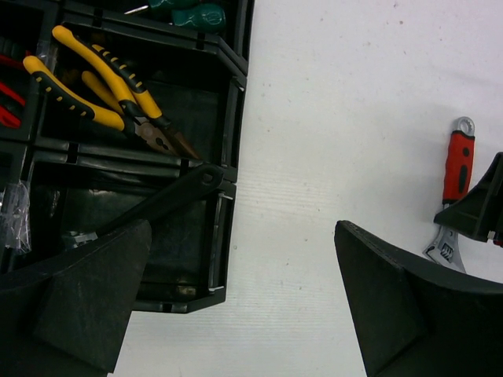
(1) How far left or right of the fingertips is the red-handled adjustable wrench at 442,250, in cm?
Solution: right by 25.4cm
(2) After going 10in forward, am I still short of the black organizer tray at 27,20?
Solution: no
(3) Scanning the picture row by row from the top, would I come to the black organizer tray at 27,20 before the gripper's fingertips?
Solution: yes
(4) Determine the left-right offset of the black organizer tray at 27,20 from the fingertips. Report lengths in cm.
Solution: left by 18.4cm
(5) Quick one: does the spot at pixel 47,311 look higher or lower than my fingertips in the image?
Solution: lower
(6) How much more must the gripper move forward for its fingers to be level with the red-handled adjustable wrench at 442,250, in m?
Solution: roughly 0.111m
